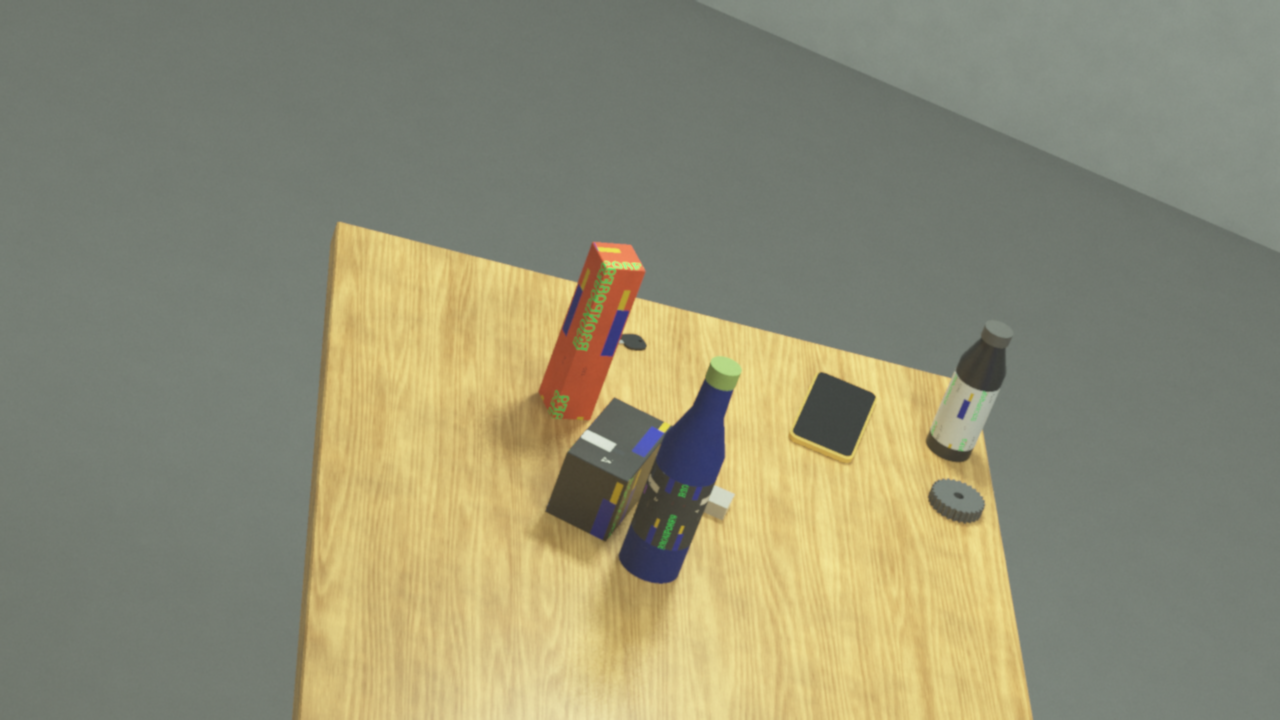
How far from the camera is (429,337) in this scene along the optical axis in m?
3.883

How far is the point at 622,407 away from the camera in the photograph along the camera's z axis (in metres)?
3.750

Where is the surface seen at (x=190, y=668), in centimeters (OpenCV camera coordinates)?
(-54.3, 37.2, 473.8)

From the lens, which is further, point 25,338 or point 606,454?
point 25,338

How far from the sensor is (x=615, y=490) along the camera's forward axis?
3.656m

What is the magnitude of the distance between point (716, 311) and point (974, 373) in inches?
74.41

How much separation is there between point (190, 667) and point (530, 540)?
1.193 m

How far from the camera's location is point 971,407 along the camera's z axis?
3960mm

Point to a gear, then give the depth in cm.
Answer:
[956, 500], 391.2 cm

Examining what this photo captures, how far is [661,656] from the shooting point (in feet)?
11.688

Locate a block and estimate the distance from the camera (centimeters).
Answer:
(719, 502), 377.4 centimeters

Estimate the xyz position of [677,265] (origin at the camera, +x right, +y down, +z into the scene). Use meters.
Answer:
(0.056, -0.142, 5.893)

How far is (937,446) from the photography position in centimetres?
399.3

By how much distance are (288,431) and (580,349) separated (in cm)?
148.8

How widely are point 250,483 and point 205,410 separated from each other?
157 millimetres

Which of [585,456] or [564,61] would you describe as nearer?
[585,456]

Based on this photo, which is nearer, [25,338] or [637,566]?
[637,566]

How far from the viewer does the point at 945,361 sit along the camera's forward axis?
590.5cm

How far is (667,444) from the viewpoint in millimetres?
3592
